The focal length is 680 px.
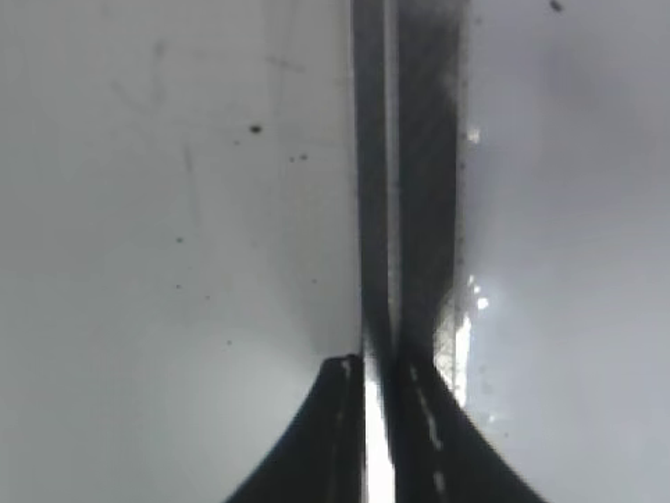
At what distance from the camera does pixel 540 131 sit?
10.8cm

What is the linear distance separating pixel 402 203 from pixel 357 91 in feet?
0.07

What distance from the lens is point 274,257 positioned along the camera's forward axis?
12.1cm

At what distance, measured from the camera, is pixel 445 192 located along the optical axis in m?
0.11

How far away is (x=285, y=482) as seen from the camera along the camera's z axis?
80mm

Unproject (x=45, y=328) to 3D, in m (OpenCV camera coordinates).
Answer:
(-0.054, 0.014, 0.130)

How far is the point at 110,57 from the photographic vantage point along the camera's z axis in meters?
0.11

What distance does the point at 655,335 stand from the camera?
0.402 ft

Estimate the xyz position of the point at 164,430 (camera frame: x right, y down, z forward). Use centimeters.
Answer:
(-3.4, 3.5, 13.9)

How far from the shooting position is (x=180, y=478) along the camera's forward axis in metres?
0.14

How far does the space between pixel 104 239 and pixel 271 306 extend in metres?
0.03

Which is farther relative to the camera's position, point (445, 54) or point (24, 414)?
point (24, 414)

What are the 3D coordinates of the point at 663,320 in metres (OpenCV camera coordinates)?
(0.058, 0.012, 0.121)

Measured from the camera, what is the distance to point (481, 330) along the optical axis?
0.12 meters

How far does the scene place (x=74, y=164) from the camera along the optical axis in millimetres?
116

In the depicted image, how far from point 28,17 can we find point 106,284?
0.152 ft

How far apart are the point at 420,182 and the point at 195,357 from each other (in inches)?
2.14

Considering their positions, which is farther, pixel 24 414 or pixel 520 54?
pixel 24 414

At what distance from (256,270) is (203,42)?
0.131ft

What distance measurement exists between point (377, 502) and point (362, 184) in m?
0.07
